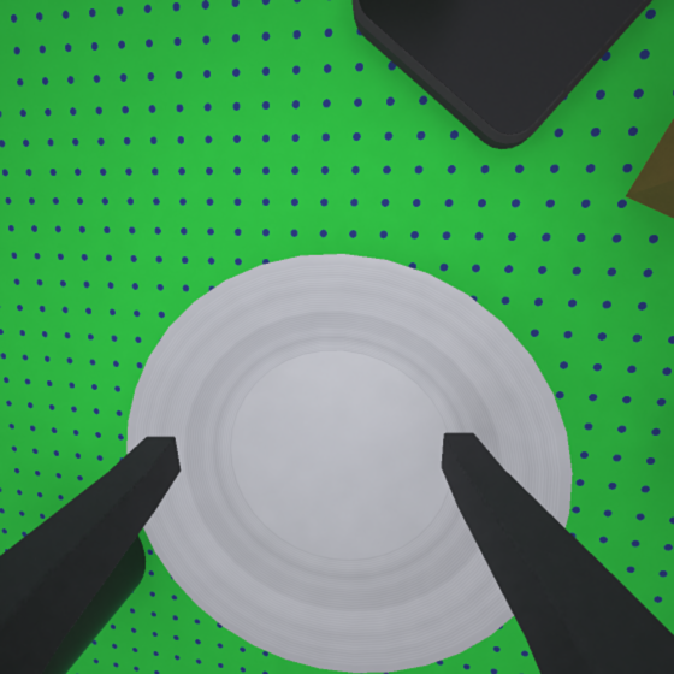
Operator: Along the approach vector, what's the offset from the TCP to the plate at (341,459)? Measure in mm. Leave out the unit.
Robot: 16
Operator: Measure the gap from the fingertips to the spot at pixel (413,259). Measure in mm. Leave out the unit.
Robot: 71
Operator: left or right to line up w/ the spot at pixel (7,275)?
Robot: left
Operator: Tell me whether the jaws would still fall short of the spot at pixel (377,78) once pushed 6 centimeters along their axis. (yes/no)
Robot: No
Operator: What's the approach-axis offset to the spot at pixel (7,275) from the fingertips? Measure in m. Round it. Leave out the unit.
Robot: 0.05
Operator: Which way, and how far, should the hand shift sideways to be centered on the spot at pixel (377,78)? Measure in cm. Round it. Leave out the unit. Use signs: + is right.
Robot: 2
